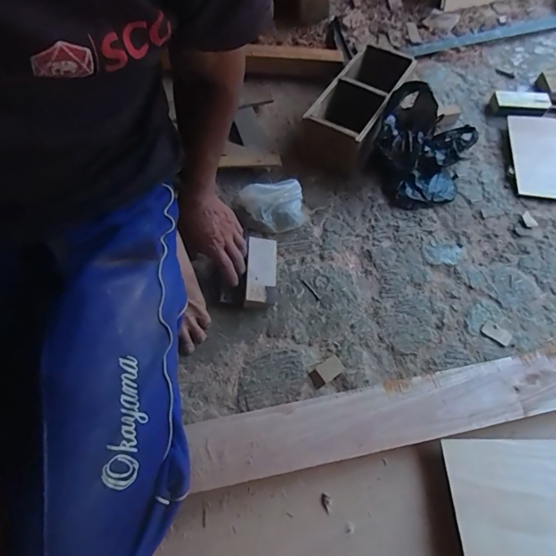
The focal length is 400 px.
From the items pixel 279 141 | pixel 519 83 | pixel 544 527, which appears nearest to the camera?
pixel 544 527

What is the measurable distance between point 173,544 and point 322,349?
0.335 metres

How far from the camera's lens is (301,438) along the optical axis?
1.622ft

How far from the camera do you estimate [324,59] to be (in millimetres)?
964

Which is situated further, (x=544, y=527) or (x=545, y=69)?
(x=545, y=69)

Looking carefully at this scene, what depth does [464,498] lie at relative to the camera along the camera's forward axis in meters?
0.474

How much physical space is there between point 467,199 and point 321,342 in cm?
45.8

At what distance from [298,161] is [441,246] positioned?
34.9 centimetres

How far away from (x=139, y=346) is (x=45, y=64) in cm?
26.0

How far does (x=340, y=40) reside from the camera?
1009 millimetres

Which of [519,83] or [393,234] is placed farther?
[519,83]

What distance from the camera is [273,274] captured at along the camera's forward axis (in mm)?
700

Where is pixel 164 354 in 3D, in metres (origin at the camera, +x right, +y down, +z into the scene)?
(-0.118, 0.080, 0.414)

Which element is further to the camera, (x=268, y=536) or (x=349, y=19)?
(x=349, y=19)

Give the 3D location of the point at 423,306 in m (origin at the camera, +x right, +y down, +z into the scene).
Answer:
(0.257, 0.050, 0.706)

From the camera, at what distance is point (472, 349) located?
668 mm

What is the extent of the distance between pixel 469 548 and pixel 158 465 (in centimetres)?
35.6

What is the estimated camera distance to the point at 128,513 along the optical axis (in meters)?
0.354

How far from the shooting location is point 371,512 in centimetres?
48.4

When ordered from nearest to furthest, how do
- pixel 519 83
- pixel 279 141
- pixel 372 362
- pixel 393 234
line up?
pixel 372 362, pixel 393 234, pixel 279 141, pixel 519 83

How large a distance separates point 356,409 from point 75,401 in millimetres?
332

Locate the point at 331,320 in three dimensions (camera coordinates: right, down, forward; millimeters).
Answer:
(91, 72, 685)

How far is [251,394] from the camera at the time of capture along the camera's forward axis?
24.42 inches
